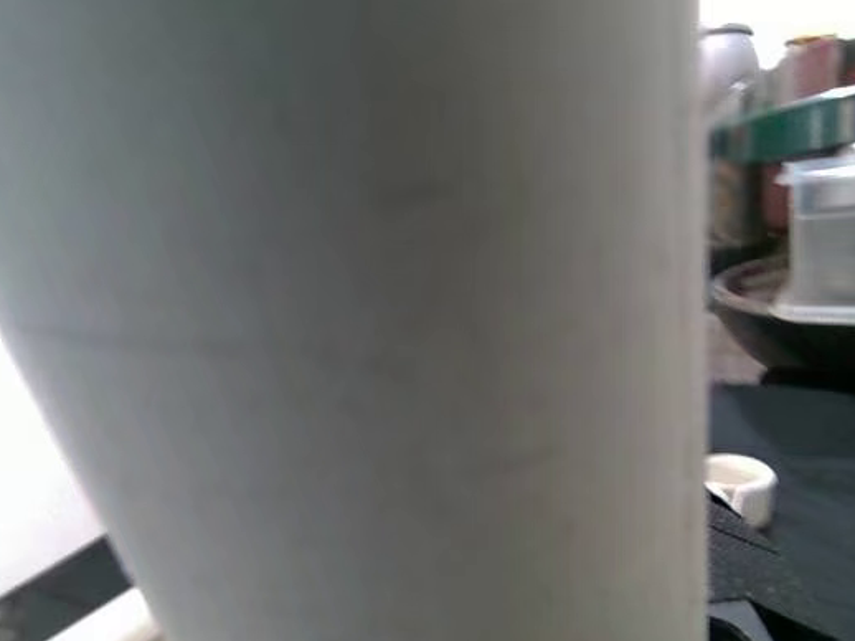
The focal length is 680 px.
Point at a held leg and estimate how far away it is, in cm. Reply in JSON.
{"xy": [367, 326], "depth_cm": 4.7}
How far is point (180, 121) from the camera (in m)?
0.042
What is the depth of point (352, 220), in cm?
4.4
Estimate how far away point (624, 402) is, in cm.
5.4
